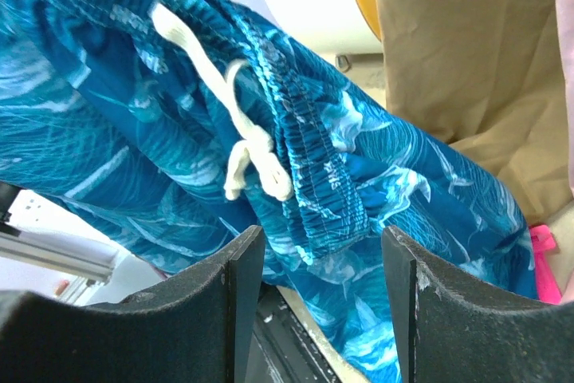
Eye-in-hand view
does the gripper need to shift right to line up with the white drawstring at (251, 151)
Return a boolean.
false
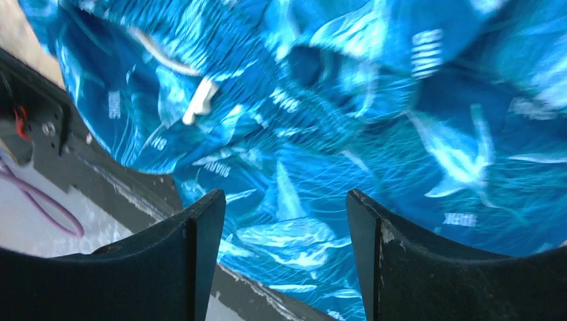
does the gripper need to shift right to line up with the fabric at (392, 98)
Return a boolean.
true
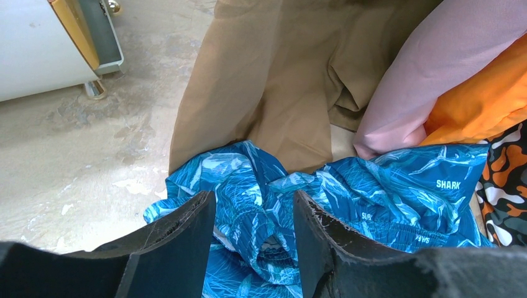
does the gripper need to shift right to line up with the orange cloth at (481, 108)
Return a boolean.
true
